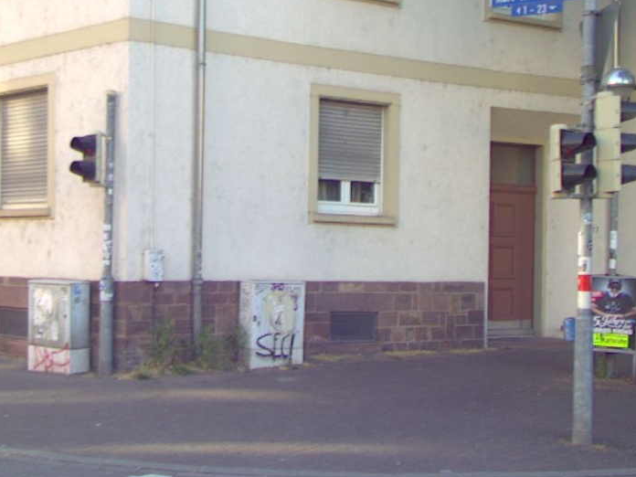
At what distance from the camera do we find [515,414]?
9.35m

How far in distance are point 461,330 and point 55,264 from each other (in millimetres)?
5915

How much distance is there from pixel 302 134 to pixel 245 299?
231 cm

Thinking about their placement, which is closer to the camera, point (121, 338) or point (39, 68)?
point (121, 338)

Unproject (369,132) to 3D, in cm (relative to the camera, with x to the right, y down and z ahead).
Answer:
(68, -142, 1298)

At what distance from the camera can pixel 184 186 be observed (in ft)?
36.3

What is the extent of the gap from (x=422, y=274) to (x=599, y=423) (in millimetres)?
4436

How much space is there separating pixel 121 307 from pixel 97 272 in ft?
2.08

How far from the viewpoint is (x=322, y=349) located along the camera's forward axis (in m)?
12.2

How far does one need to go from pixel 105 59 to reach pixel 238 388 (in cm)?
416

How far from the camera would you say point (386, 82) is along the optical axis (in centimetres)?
1295

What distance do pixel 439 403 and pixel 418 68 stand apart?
5344 mm

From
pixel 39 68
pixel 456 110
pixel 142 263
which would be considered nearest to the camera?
pixel 142 263

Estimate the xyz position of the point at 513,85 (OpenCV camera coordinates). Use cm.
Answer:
(285, -219, 1414)

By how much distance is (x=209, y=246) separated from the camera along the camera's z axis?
37.1 ft

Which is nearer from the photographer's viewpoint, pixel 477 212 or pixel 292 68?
pixel 292 68

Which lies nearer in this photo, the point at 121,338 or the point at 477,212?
the point at 121,338

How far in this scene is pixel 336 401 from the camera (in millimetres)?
9515

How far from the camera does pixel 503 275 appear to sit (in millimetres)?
15014

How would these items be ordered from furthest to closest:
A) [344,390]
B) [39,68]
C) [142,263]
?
[39,68] > [142,263] > [344,390]

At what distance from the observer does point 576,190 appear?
855 centimetres

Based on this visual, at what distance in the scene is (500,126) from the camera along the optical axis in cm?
1472

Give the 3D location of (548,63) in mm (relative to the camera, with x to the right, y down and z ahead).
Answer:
(3440, -2556, 14516)
